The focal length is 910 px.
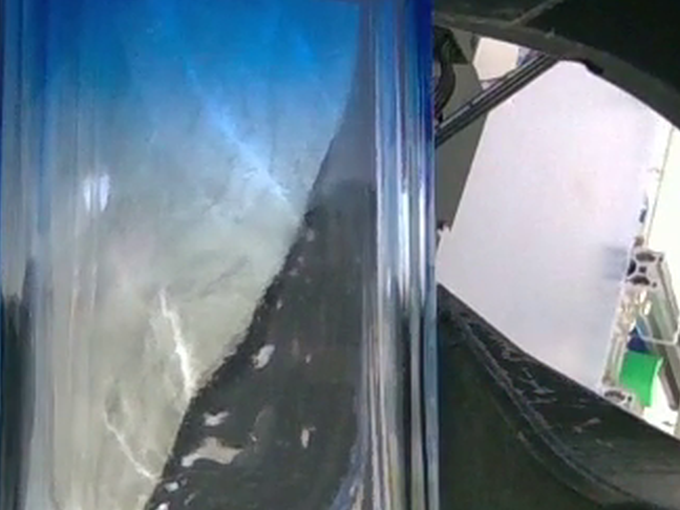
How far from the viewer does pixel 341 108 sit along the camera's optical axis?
120 mm

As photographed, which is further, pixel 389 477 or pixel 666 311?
pixel 666 311

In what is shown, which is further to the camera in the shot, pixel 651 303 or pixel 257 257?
pixel 651 303

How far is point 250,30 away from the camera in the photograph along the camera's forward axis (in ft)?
0.392

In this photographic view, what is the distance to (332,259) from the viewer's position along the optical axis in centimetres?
12.0

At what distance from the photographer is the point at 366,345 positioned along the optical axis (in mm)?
120

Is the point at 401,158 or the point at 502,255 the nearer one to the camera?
the point at 401,158

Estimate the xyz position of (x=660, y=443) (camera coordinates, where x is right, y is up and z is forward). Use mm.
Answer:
(29, -17, 87)

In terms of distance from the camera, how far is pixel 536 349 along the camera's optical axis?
575mm

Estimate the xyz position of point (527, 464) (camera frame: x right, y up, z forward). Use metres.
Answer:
(0.018, -0.020, 0.089)

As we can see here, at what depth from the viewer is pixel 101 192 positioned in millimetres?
117

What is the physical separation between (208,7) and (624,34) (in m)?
0.100

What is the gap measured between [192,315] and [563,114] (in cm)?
46.9

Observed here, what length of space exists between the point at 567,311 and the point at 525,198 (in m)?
0.144

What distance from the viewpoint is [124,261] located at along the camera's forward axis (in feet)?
0.384

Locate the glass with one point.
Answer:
(206, 99)

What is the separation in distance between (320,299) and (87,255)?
31mm

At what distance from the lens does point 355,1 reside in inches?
4.74
